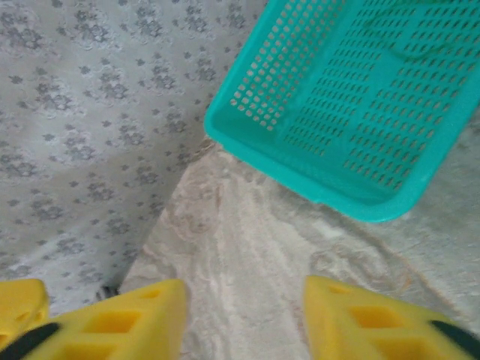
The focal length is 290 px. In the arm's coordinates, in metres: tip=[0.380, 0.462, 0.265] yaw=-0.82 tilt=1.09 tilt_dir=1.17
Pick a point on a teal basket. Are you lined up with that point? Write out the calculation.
Teal basket: pixel (346, 97)
Going straight down, the gripper lands at: (411, 318)
Error right in the image ≈ -0.005 m
Error up in the image ≈ 0.253 m
Image right, in the arm's axes = (cos(yaw), sin(yaw)) = (cos(-0.82), sin(-0.82)) = (0.682, -0.731)
Image up, in the arm's axes = (-sin(yaw), cos(yaw)) = (0.731, 0.682)
Move = error right · image right + error up · image up = -0.005 · (0.682, -0.731) + 0.253 · (0.731, 0.682) = (0.182, 0.176) m
New position = tip + move = (0.380, 0.462) + (0.182, 0.176) = (0.562, 0.638) m
Length of the move = √(0.182² + 0.176²) = 0.253 m
Lined up (within 0.02 m)? 0.253 ≥ 0.02, so no
